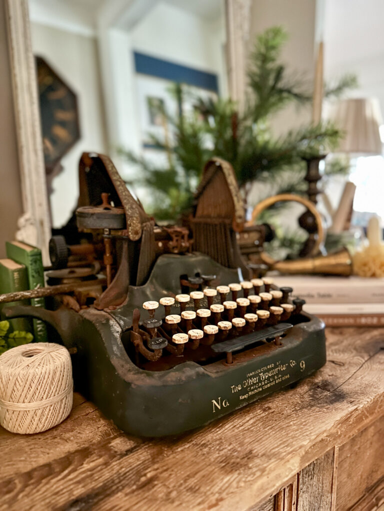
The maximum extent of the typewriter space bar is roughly 105mm.
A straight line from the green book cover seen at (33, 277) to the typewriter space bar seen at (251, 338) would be 326mm long.
